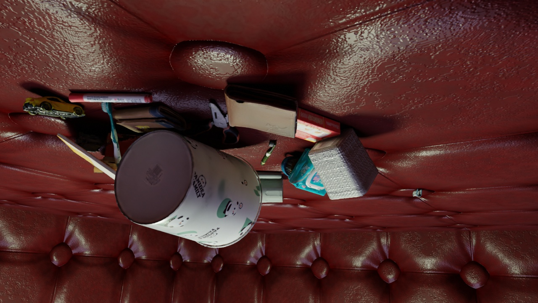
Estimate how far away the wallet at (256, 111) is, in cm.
64.0
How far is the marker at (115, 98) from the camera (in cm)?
66.7
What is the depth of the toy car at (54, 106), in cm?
70.2
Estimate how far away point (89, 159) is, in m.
0.847
